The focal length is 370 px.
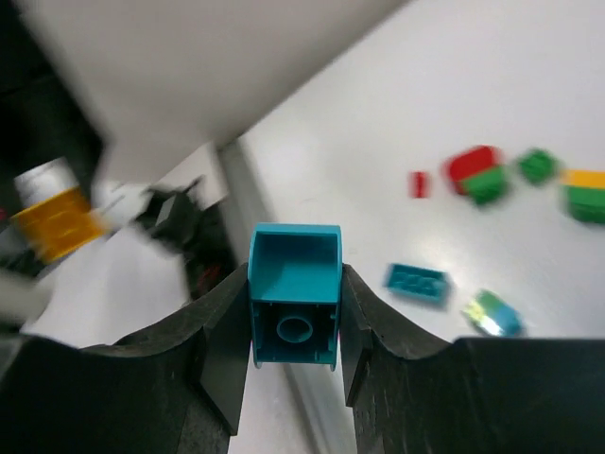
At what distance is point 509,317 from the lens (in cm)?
33.5

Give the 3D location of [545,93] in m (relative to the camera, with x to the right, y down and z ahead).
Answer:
(0.294, -0.164, 0.458)

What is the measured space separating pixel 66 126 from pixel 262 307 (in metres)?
0.170

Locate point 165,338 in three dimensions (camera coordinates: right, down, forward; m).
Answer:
(-0.030, 0.023, 0.075)

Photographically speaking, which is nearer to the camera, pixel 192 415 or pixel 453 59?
pixel 192 415

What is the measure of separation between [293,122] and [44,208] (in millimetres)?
535

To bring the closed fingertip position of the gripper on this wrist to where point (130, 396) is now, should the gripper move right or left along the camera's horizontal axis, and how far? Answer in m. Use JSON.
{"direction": "left", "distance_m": 0.020}

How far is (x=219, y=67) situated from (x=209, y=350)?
726 millimetres

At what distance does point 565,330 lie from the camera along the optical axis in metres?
0.335

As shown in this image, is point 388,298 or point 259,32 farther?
point 259,32

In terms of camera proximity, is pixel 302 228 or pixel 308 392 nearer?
pixel 302 228

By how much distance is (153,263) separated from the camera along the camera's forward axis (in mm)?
707

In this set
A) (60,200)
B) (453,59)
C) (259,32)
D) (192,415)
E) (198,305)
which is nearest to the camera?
(192,415)

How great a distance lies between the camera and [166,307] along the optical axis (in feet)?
2.058

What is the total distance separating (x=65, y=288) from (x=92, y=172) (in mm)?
760

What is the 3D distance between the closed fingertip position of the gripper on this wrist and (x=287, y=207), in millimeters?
449

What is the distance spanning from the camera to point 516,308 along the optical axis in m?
0.363

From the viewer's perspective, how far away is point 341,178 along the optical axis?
56.5cm

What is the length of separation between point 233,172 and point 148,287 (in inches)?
10.43

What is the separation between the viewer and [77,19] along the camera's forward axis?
585 millimetres

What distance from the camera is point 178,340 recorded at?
0.243ft

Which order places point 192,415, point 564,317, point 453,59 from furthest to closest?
point 453,59, point 564,317, point 192,415

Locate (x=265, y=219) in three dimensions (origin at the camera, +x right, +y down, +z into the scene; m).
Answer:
(-0.075, -0.007, 0.610)

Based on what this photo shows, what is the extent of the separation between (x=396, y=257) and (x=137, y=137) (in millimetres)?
583

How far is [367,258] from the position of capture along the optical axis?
47.6 centimetres

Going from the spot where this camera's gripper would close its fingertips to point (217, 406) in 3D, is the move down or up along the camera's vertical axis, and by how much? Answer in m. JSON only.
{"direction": "down", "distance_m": 0.024}

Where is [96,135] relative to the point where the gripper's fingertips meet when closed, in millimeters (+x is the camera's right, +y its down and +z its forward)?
(-141, -80, 104)
